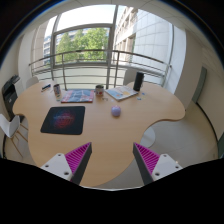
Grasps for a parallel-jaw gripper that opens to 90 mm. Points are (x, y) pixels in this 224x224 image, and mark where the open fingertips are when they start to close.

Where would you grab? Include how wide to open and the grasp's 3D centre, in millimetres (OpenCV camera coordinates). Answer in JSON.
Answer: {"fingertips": [[109, 111], [121, 113]], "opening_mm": 82, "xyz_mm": [24, 3, 589]}

